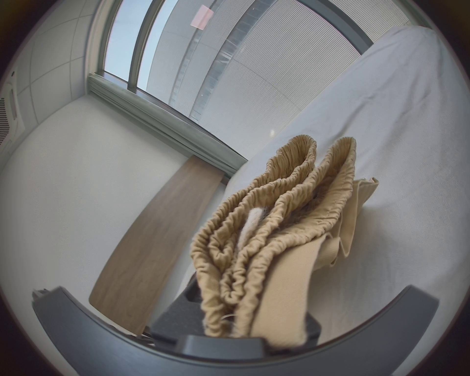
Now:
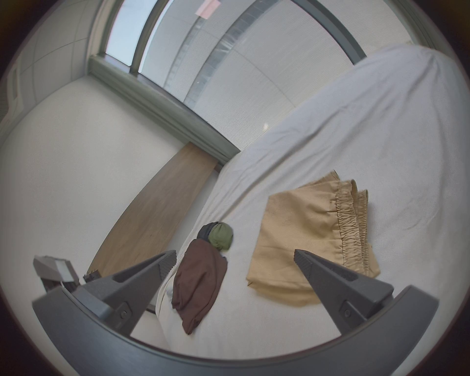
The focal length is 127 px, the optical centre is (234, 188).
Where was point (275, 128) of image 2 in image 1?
[285, 132]
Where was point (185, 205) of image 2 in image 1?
[190, 226]
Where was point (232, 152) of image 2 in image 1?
[239, 162]
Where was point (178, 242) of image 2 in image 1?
[184, 266]
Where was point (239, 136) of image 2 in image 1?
[245, 146]
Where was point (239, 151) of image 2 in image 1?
[246, 161]
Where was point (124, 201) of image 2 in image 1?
[125, 222]
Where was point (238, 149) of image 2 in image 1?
[245, 159]
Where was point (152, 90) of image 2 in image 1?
[151, 104]
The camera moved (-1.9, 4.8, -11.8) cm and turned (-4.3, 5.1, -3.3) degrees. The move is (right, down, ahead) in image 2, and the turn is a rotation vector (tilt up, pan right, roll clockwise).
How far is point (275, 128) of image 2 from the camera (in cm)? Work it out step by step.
In image 1: (285, 132)
Lens distortion: too large to triangulate
Estimated depth ≈ 84.8 cm
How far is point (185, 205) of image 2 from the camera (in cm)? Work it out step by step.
In image 1: (190, 226)
Lens distortion: small
Without the rotation = (190, 226) rotated by (4.3, -5.1, 3.3) degrees = (176, 214)
Shift in x = 176 - 185 = -9 px, too small to triangulate
Estimated depth ≈ 100.5 cm
